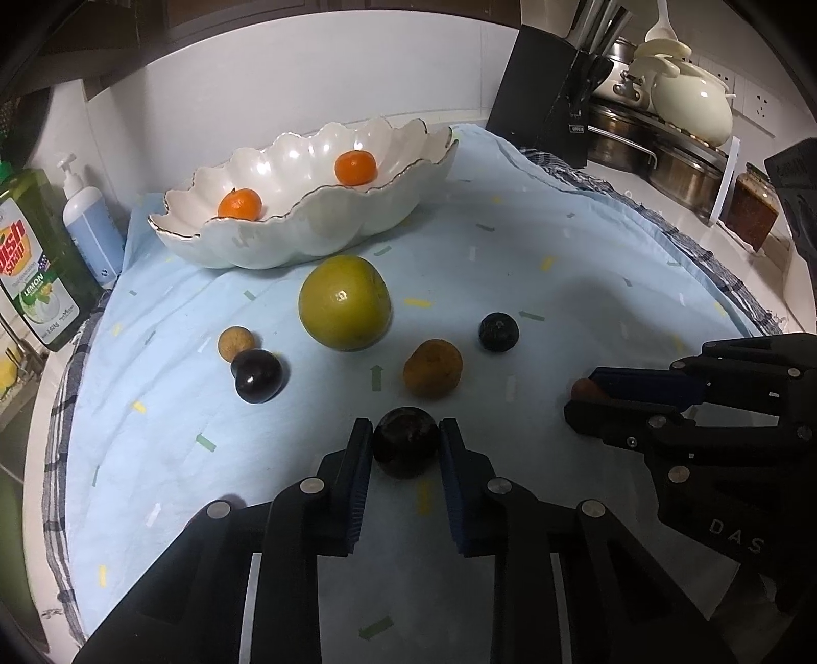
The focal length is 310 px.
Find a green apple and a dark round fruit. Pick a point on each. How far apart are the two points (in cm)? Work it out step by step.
Green apple: at (345, 303), depth ≈ 14.1 cm
Dark round fruit: at (406, 448), depth ≈ 10.9 cm
Offset in the image plane ≈ 6.3 cm
Depth offset = 14.1 − 10.9 = 3.2 cm
Total distance = √(offset in the image plane² + depth offset²) = √(6.3² + 3.2²) = 7.1 cm
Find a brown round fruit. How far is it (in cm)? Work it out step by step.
Location: (433, 369)
Edge pixels: (412, 395), (455, 346)
Size in pixels = √((455 − 412)² + (395 − 346)²) = 65 px
Physical size ≈ 2.9 cm
Depth = focal length × physical size / size in pixels = 310 × 2.9 / 65 = 13.8 cm
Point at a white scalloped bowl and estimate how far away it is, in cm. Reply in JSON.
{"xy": [286, 240], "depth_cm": 17.3}
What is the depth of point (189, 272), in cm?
23.8
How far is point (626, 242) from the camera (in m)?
0.226
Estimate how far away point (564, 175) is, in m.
0.342
